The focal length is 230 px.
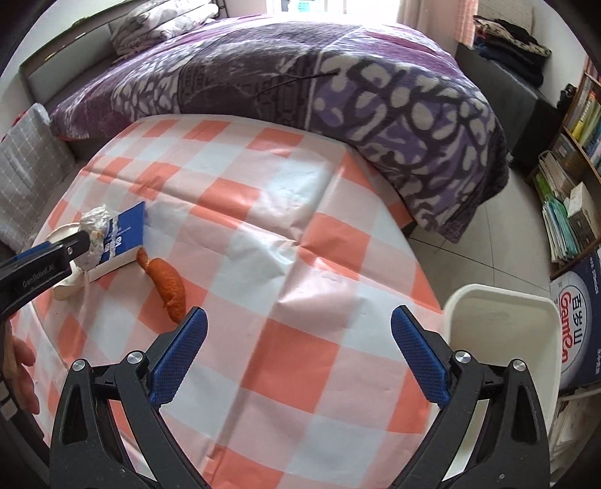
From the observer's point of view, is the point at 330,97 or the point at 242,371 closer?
the point at 242,371

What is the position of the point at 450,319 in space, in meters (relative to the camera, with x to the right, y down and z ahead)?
(0.126, 0.062, 0.158)

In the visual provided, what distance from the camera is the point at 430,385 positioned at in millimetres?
65

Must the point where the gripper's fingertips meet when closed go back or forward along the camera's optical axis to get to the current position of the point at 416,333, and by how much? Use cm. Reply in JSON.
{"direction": "back", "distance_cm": 4.5}

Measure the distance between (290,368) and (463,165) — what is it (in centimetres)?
30.7

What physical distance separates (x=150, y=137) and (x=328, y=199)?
0.316m

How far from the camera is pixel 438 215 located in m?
0.284

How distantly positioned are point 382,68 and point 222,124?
0.797 feet

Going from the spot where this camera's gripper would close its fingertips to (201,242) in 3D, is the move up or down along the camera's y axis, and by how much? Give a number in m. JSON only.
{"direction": "up", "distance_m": 0.040}

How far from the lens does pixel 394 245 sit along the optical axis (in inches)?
8.58

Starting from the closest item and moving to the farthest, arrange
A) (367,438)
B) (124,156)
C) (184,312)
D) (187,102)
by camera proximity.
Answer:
(367,438), (184,312), (124,156), (187,102)

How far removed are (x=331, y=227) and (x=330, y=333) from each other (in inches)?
3.78

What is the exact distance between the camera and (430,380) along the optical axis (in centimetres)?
6.6

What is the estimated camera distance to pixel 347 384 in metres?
0.143

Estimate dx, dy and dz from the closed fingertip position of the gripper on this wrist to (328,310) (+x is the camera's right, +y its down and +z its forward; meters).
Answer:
(0.019, 0.012, 0.039)

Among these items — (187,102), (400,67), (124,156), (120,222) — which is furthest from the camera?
(187,102)

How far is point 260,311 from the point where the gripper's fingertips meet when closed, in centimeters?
4.9

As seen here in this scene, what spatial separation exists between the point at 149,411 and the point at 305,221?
0.188m

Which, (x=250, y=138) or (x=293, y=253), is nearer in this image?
(x=293, y=253)

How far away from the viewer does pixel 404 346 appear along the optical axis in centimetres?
9.2

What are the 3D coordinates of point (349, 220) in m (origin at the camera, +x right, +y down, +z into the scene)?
(0.047, -0.024, 0.219)

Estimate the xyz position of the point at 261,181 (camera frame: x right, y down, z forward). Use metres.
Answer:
(-0.040, -0.066, 0.230)

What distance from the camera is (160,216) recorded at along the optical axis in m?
0.208

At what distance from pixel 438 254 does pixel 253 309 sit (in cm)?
48.7

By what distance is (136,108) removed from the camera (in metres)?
0.370

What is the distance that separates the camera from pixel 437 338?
7.8cm

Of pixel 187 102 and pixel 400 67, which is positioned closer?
pixel 400 67
